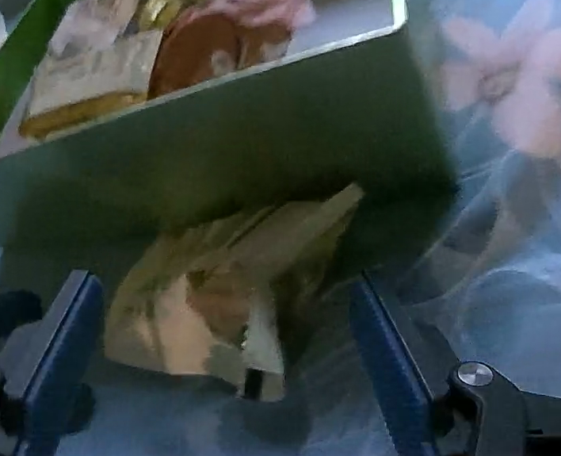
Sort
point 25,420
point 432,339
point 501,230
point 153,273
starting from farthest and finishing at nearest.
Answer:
point 153,273 > point 501,230 > point 432,339 > point 25,420

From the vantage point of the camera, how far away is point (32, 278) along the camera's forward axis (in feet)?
0.81

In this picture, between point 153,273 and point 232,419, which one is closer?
point 232,419

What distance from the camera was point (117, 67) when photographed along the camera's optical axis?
210mm

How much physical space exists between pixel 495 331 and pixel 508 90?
8.7cm

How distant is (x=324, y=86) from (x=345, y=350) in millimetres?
81

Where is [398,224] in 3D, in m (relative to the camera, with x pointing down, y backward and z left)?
(0.000, -0.163, -0.040)

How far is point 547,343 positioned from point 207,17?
0.570 feet

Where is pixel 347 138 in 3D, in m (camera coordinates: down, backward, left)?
(-0.026, -0.143, -0.020)

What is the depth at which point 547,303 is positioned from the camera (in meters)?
0.13

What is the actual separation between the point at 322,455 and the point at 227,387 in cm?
4.2

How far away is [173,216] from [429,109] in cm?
11.3

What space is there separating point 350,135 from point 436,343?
0.07 m

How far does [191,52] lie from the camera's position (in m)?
0.20

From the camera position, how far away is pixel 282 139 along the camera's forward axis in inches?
5.77

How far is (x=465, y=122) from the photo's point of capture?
16.9cm

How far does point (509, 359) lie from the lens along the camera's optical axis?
0.12 metres

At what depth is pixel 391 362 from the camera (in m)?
0.09

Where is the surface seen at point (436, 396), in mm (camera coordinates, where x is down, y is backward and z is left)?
(30, -80, -27)

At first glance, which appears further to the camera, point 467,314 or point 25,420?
point 467,314

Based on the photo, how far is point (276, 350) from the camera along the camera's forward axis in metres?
0.14

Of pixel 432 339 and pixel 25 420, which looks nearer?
pixel 25 420

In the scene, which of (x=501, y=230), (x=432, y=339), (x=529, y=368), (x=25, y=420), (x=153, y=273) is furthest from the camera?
(x=153, y=273)
